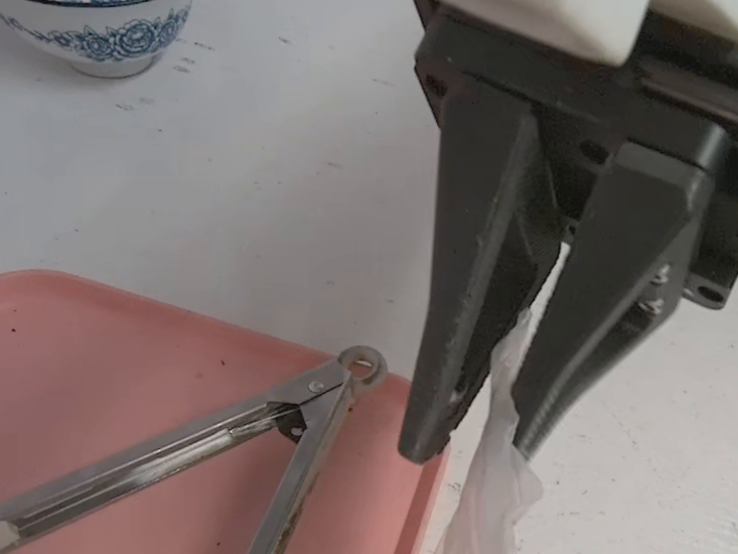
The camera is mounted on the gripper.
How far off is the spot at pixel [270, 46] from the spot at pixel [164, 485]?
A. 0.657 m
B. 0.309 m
B
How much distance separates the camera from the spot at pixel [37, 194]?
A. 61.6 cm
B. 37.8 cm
B
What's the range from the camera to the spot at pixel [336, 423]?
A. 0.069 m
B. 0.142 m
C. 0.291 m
C
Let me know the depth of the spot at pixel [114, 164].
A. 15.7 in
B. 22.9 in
A
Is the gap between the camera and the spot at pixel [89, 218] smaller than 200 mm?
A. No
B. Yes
A
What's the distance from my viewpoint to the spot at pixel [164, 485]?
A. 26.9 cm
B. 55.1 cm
A
